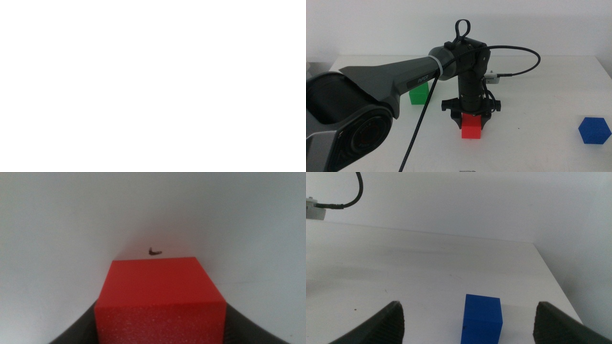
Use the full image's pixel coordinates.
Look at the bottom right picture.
Centering the claw on the small dark blue cube seen at (x=483, y=318) means moving it 2.4 cm to the right and 8.8 cm down.
Counting only the direction the gripper points, the small dark blue cube seen at (x=483, y=318) is ahead of the jaw tips by 12.4 cm.
